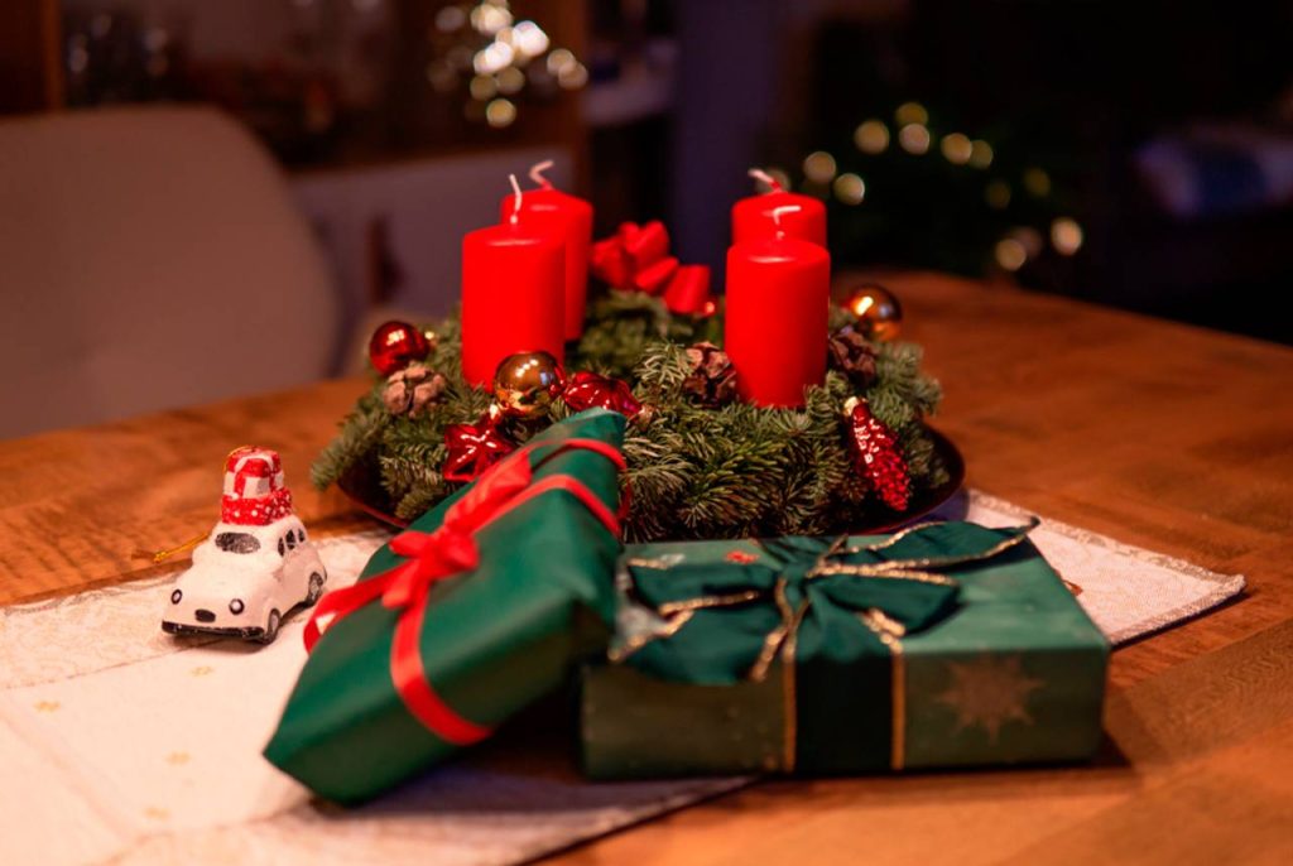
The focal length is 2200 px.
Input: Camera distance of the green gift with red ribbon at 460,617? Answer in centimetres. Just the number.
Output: 92.9
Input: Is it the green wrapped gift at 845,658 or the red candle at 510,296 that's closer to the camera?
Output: green wrapped gift
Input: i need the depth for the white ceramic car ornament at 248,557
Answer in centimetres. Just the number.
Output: 109.4
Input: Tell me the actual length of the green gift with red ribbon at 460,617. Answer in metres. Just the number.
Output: 0.207
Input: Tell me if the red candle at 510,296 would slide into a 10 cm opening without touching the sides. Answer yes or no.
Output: yes
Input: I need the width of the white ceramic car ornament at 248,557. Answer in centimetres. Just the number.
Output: 6.4
